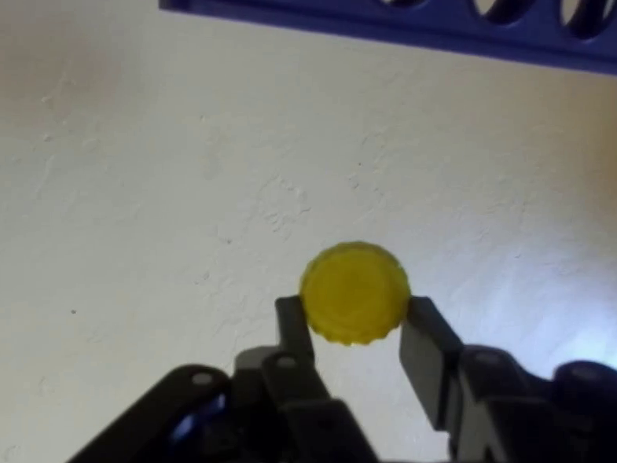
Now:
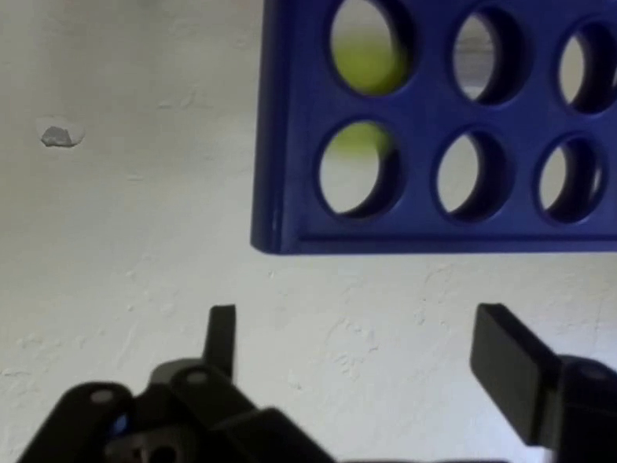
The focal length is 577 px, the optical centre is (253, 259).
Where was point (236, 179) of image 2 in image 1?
hidden
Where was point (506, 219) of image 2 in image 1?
[437, 11]
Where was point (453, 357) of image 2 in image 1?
[383, 227]
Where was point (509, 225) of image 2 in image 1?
[440, 19]
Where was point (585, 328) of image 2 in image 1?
[512, 210]
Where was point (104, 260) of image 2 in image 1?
[17, 80]
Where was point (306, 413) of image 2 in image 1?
[235, 268]
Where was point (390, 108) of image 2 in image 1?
out of view
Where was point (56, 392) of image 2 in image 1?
out of view
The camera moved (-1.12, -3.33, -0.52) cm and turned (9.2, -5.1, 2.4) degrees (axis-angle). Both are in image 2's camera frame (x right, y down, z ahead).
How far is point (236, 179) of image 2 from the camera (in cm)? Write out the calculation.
In image 1: hidden, so can't triangulate
Depth ≈ 30.3 cm
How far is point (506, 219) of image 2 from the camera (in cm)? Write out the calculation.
In image 1: (437, 11)
Lens distortion: small
Without the rotation = (437, 11) rotated by (-9.2, 5.1, -2.4) degrees = (475, 100)
Shift in y = 100 - 219 = -119 px
Pixels from centre = 100 - 259 = -159 px
Depth = (focal length * move down - pixels from centre * move ahead) / shift = (577 * (-3.33) - (-159) * (-0.52)) / (-119) = (-1921.41 - 82.68) / (-119) = -2004.09 / (-119) = 16.8 cm
